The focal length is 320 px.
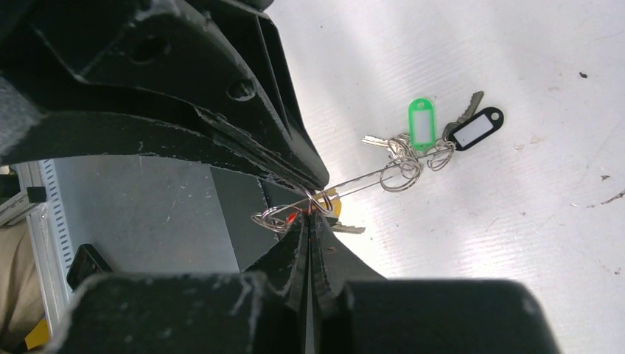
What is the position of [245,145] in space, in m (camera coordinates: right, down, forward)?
(-0.025, -0.012, 0.116)

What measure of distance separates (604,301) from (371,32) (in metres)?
0.300

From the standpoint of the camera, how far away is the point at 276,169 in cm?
13.2

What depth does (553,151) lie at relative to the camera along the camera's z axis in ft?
0.833

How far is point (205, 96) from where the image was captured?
0.085 m

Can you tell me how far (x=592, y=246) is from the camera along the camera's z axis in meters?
0.243

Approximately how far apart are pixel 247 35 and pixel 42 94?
0.075 m

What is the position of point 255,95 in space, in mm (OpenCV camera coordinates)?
(-17, -25, 95)

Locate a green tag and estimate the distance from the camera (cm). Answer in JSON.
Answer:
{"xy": [421, 124], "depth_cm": 29.5}

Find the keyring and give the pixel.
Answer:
[368,177]

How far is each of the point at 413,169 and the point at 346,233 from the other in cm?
9.3

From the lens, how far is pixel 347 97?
12.88 inches

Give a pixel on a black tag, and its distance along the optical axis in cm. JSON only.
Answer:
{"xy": [477, 129], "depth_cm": 27.5}

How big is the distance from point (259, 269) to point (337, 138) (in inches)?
10.31

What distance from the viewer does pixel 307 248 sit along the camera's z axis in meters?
0.101

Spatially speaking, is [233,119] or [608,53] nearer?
[233,119]

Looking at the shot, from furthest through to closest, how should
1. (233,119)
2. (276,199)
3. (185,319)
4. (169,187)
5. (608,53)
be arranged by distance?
(169,187) → (276,199) → (608,53) → (233,119) → (185,319)

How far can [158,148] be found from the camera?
3.88 inches

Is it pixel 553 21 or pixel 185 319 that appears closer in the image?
pixel 185 319

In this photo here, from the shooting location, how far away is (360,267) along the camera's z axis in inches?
3.26
